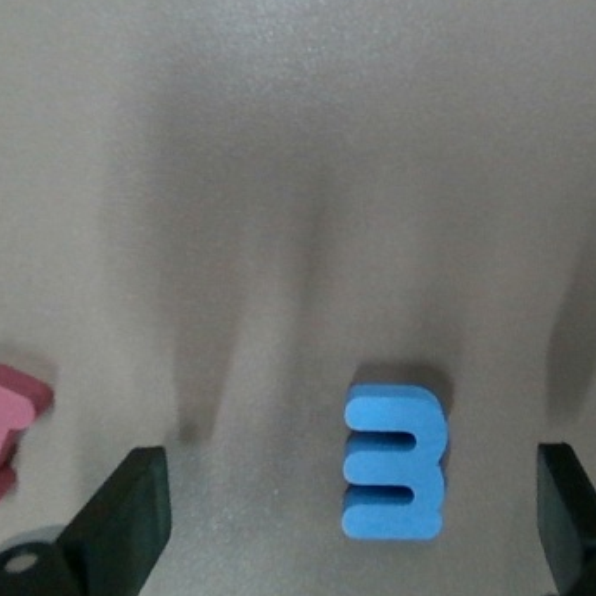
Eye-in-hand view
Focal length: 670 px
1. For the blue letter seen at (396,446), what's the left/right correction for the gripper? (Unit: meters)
right by 0.010
